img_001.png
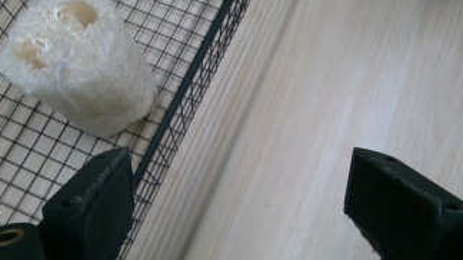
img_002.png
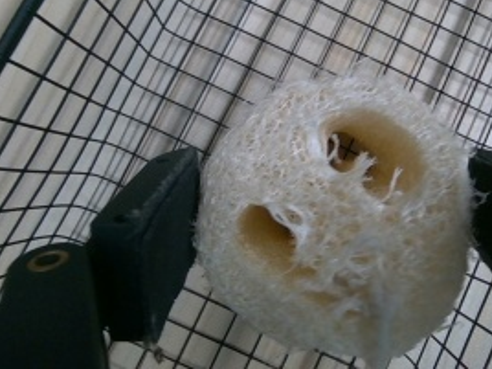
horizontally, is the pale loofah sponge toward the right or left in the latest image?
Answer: right
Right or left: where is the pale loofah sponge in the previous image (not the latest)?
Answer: left
